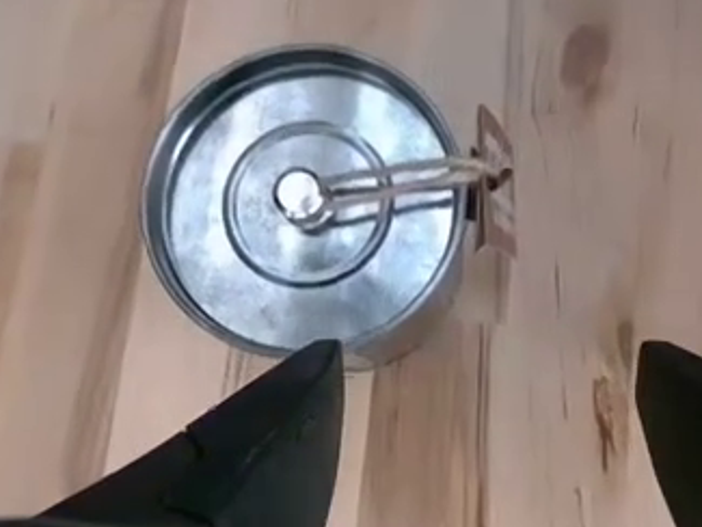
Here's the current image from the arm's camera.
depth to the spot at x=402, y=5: 26.7 centimetres
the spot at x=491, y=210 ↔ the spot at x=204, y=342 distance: 11.2 centimetres
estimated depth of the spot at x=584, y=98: 25.0 centimetres
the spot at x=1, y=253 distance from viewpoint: 27.3 centimetres
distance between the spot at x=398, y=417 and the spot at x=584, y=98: 13.3 centimetres
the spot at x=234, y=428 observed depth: 7.7 centimetres
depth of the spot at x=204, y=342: 25.5 centimetres
